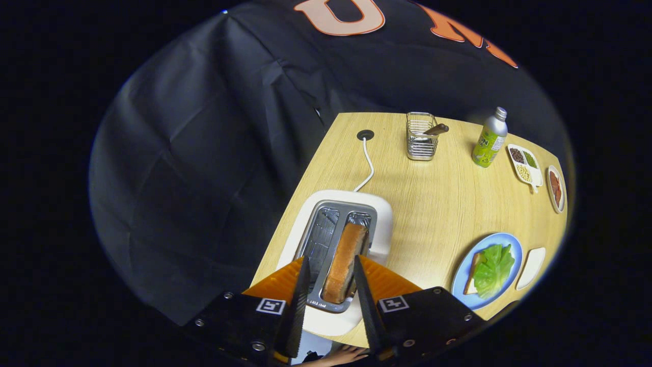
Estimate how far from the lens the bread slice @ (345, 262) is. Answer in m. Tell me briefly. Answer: About 0.123 m from the camera.
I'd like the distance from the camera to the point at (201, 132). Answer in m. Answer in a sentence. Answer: It's 0.433 m away.
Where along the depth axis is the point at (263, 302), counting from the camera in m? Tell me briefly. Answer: Looks like 0.066 m.
